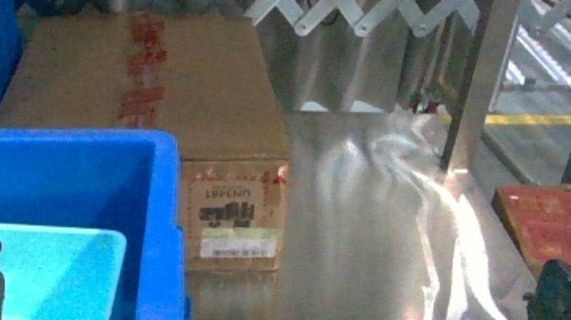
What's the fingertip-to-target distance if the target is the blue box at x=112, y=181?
16.1 inches.
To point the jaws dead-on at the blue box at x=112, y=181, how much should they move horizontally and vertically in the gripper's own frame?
Left 3.4 inches / down 8.6 inches.
